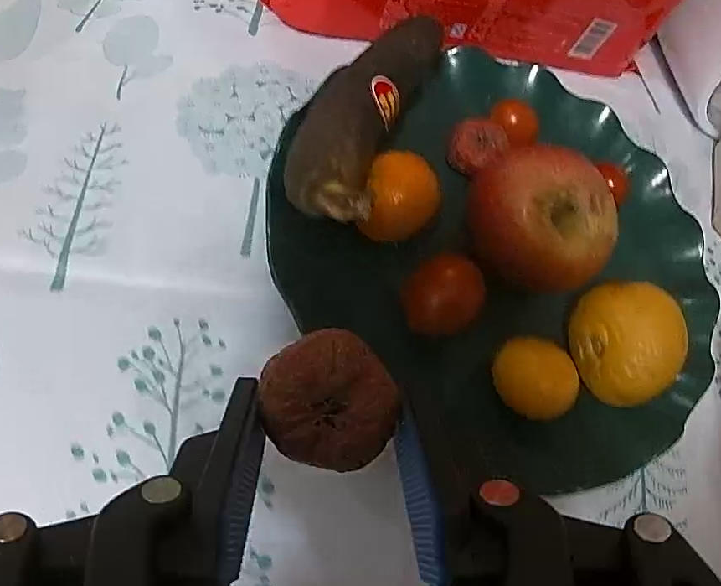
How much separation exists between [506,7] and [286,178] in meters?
0.190

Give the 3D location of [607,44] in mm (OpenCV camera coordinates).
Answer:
(179, -171, 305)

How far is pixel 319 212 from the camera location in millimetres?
179

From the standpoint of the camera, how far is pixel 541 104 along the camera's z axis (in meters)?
0.283

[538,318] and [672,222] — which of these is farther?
[672,222]

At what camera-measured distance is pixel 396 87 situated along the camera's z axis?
0.731 feet

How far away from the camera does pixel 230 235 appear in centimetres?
22.1

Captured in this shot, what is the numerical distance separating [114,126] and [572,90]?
0.299m

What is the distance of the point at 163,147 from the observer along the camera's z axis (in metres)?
0.234

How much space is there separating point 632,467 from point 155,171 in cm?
25.3

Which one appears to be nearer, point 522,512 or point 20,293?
point 522,512

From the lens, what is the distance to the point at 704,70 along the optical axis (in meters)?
0.310

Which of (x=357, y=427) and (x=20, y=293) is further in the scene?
(x=20, y=293)

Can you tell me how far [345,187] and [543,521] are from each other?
0.133m

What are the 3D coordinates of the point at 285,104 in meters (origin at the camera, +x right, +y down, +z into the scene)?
(-0.039, -0.101, 0.262)

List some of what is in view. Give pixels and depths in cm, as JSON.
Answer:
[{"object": "dark green plate", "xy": [659, 435], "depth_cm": 19.6}, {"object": "blackened banana", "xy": [363, 115], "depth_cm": 20.5}, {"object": "wrinkled brown fruit", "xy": [328, 399], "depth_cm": 10.5}, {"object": "large yellow-orange citrus", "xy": [627, 342], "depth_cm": 18.8}, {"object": "apple", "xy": [543, 226], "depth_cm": 18.8}]

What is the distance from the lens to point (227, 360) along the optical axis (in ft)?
0.646

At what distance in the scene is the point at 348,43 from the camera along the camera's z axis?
29.5cm
